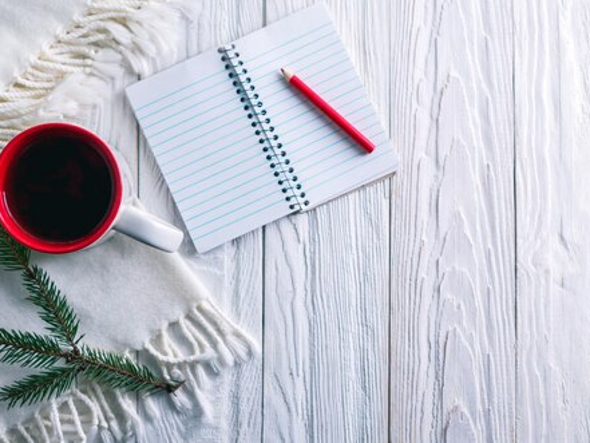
Operator: open gripper how much for the notebook page at (304,121)?
Robot: 6.8 centimeters
Operator: How wide does the hand have to open to take the red pencil at (327,110)?
Robot: 0.7 centimeters
Operator: Please report the distance between the lens and the red pencil at (327,110).
Robot: 70.9 centimeters
Operator: Compare the real-world size of the red pencil at (327,110) and the notebook page at (304,121). Which is larger?
Robot: the notebook page
